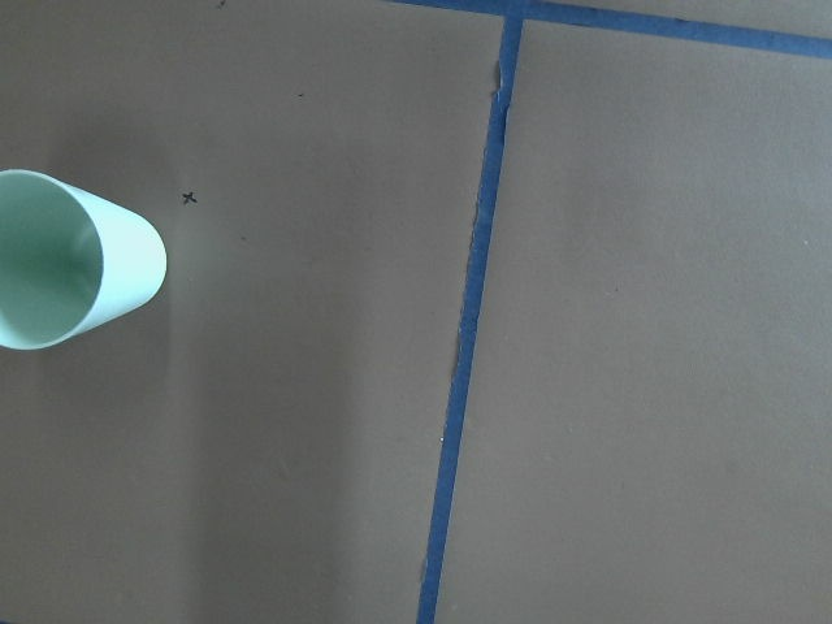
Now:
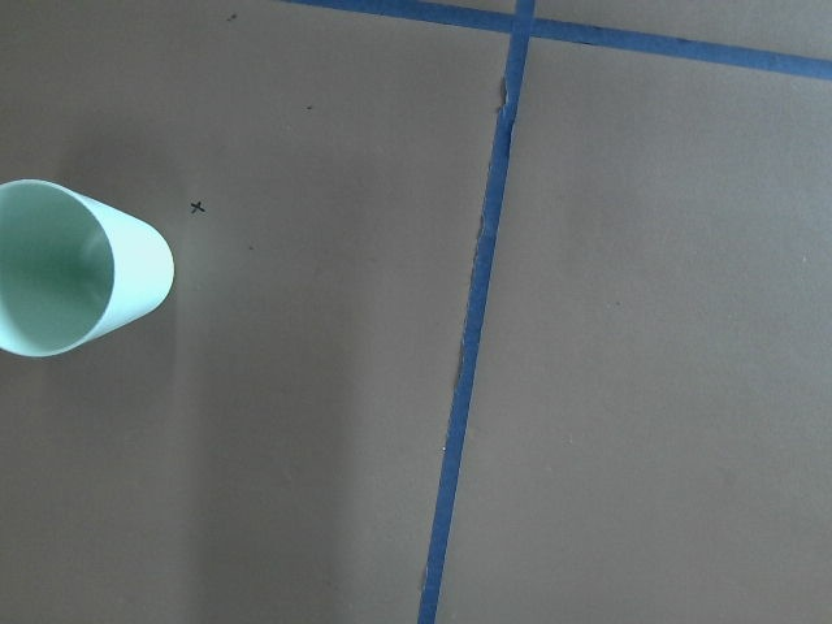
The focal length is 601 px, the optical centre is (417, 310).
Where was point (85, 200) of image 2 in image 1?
[74, 191]
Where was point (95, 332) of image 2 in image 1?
[86, 324]
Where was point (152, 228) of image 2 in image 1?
[143, 218]
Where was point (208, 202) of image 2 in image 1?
[200, 192]
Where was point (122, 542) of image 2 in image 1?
[119, 537]
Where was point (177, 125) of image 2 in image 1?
[167, 114]
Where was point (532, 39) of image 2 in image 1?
[526, 21]
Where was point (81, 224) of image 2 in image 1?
[71, 215]
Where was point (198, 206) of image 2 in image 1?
[190, 196]
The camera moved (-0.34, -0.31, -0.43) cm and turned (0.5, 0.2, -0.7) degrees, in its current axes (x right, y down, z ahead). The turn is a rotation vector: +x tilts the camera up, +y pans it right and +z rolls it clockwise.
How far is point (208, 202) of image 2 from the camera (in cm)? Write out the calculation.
In image 1: (200, 192)
Lens distortion: small
With the camera's turn undone = (200, 192) rotated by (-0.5, -0.2, 0.7) degrees = (199, 195)
Parallax in x = 199 - 208 = -9 px, too small to triangulate
Depth: about 33.8 cm
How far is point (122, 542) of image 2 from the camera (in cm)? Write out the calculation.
In image 1: (119, 537)
Lens distortion: small
With the camera's turn undone = (119, 537) rotated by (-0.5, -0.2, 0.7) degrees = (113, 540)
Parallax in x = 113 - 122 = -9 px, too small to triangulate
Depth: about 35.3 cm
